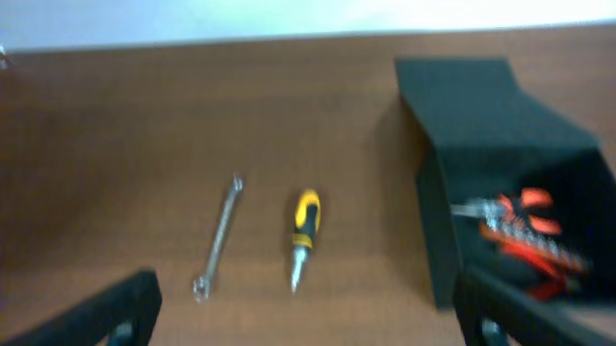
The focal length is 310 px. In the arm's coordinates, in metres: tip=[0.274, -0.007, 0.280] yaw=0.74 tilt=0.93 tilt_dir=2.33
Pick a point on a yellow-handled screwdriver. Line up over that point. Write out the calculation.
Yellow-handled screwdriver: pixel (309, 206)
Going straight down, the gripper lands at: (313, 319)
Gap right in the picture: about -0.004 m
Gap up in the picture: about 0.129 m
Picture right, in the arm's axes = (cos(yaw), sin(yaw)) = (cos(0.74), sin(0.74)) = (0.738, 0.674)
Picture up, in the arm's axes = (-sin(yaw), cos(yaw)) = (-0.674, 0.738)
Move = gap right * picture right + gap up * picture up = -0.004 * (0.738, 0.674) + 0.129 * (-0.674, 0.738) = (-0.090, 0.093) m
Goal = tip + move = (0.274, -0.007) + (-0.090, 0.093) = (0.184, 0.086) m
Distance to move = sqrt((-0.090)^2 + 0.093^2) = 0.129 m
Lined up already (within 0.02 m)? 0.129 >= 0.02, so no
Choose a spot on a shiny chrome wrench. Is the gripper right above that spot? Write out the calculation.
Shiny chrome wrench: pixel (202, 284)
Going straight down, the gripper lands at: (313, 319)
Gap right in the picture: about -0.133 m
Gap up in the picture: about 0.037 m
Picture right, in the arm's axes = (cos(yaw), sin(yaw)) = (cos(0.74), sin(0.74)) = (0.738, 0.674)
Picture up, in the arm's axes = (-sin(yaw), cos(yaw)) = (-0.674, 0.738)
Move = gap right * picture right + gap up * picture up = -0.133 * (0.738, 0.674) + 0.037 * (-0.674, 0.738) = (-0.123, -0.062) m
Goal = tip + move = (0.274, -0.007) + (-0.123, -0.062) = (0.151, -0.069) m
Distance to move = sqrt((-0.123)^2 + (-0.062)^2) = 0.138 m
Lined up (within 0.02 m)? 0.138 >= 0.02, so no
